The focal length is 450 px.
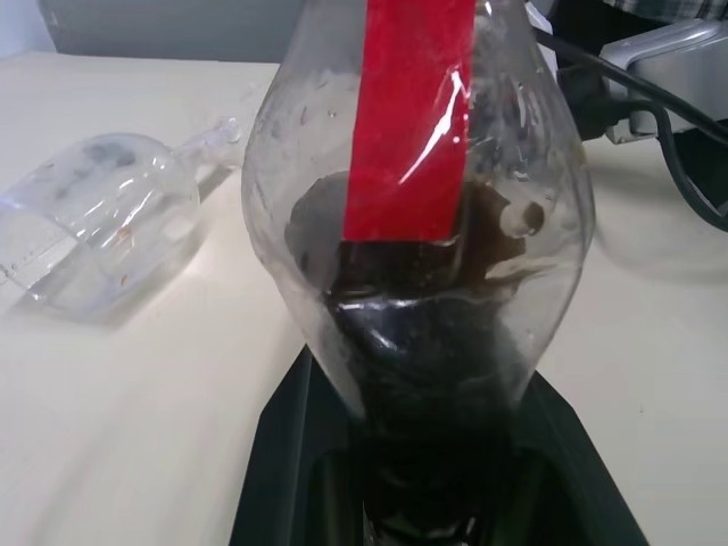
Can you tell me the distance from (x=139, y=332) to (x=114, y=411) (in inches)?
1.67

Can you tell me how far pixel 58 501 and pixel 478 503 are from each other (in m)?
0.155

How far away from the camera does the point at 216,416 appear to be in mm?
176

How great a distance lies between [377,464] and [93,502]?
139 mm

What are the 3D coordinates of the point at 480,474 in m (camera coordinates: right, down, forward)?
(0.016, 0.027, 0.062)

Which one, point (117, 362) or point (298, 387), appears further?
point (117, 362)

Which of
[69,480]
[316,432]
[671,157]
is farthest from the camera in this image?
[671,157]

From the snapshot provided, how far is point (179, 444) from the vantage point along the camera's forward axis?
0.167 meters

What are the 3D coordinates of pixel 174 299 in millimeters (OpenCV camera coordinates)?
(-95, 11, 227)

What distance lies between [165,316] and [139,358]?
0.026 metres

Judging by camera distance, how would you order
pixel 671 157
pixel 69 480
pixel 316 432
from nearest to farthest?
pixel 316 432 < pixel 69 480 < pixel 671 157

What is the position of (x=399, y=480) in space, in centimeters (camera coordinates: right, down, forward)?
(0.5, 2.8, 6.2)

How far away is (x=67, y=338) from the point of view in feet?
0.680

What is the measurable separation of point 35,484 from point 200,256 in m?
0.130

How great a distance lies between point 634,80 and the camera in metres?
0.207

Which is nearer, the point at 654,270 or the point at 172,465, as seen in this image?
the point at 172,465

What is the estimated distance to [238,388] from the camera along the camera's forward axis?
18.6 cm

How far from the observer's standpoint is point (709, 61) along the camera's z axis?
20.7cm

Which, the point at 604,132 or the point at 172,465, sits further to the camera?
the point at 604,132

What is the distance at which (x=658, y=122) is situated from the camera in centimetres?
21.5

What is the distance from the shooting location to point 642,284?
23.5 centimetres

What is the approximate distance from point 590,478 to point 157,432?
0.159 metres

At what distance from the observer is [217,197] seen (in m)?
0.293
